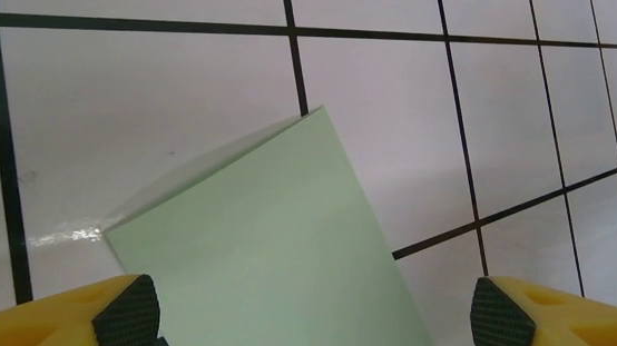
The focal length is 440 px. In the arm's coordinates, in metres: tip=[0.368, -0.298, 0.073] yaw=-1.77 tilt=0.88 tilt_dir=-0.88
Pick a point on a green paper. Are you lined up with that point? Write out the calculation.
Green paper: at (286, 305)
Where the gripper would land, going straight down: (198, 268)
Error right in the picture: about 0.035 m
Error up in the picture: about -0.015 m
Picture right, in the arm's axes = (cos(yaw), sin(yaw)) = (cos(-1.77), sin(-1.77)) = (-0.198, -0.980)
Picture up, in the arm's axes = (-sin(yaw), cos(yaw)) = (0.980, -0.198)
Move = error right * picture right + error up * picture up = 0.035 * (-0.198, -0.980) + (-0.015) * (0.980, -0.198) = (-0.022, -0.031) m
Target = tip + move = (0.368, -0.298) + (-0.022, -0.031) = (0.346, -0.329) m
Length of the move = sqrt((-0.022)^2 + (-0.031)^2) = 0.038 m
Lined up (within 0.02 m)? 0.038 >= 0.02, so no
